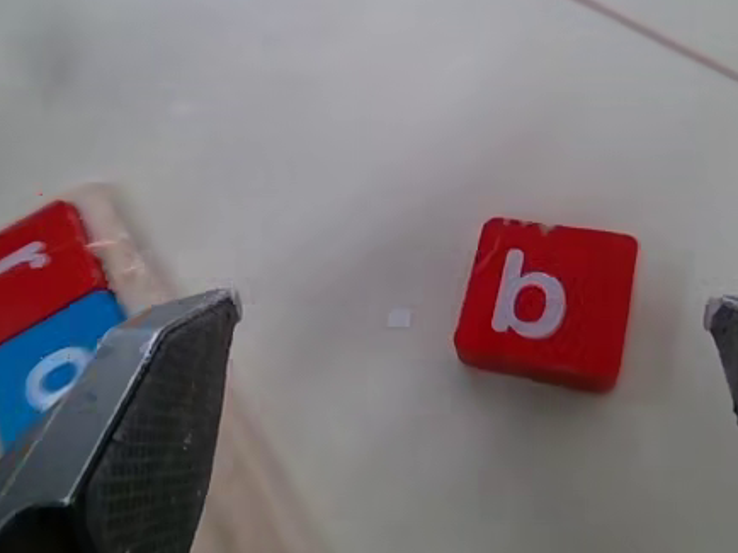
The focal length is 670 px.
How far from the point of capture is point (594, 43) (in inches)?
6.89

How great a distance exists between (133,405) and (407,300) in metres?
0.084

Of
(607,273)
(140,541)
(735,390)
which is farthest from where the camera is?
(607,273)

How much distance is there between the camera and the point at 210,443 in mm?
90

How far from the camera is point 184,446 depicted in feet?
0.260

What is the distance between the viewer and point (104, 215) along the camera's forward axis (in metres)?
0.169

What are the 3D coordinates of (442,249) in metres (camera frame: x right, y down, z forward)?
(0.016, -0.006, 0.148)

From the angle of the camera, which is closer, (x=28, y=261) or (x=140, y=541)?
(x=140, y=541)

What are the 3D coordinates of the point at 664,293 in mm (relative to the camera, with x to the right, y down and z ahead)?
(59, 3, 135)

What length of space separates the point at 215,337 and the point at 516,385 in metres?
0.064

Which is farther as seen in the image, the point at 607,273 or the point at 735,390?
the point at 607,273

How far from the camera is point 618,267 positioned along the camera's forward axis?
0.424ft

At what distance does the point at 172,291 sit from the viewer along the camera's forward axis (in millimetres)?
156

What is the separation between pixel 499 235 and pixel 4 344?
0.111 metres

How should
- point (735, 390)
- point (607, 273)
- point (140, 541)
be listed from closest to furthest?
point (140, 541) → point (735, 390) → point (607, 273)

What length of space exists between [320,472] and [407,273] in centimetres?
4.6

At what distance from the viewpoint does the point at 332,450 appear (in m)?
0.130

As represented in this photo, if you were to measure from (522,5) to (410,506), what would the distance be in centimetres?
13.8

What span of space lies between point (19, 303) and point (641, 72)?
0.160 meters

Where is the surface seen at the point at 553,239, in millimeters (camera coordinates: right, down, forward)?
(37, -8, 135)

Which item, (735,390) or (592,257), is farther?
(592,257)

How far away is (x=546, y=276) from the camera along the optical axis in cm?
13.1

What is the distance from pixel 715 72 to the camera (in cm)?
16.3
